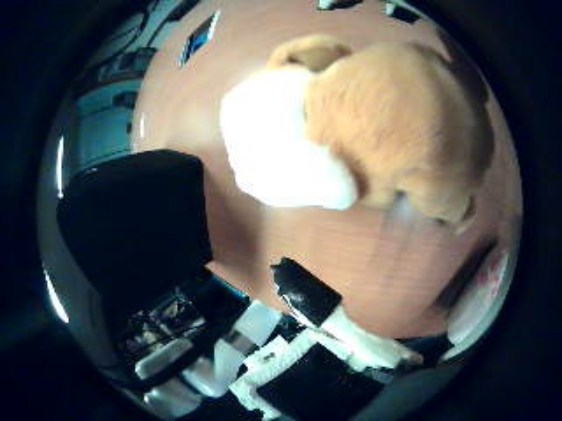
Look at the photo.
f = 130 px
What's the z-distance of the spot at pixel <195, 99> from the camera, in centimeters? 17.7 cm
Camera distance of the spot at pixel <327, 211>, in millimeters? 132 mm
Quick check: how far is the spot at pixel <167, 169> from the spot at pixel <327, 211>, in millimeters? 237 mm
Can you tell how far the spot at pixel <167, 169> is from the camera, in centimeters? 16.6 cm
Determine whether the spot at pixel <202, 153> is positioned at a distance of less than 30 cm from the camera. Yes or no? yes
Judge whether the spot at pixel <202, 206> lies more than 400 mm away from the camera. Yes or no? no
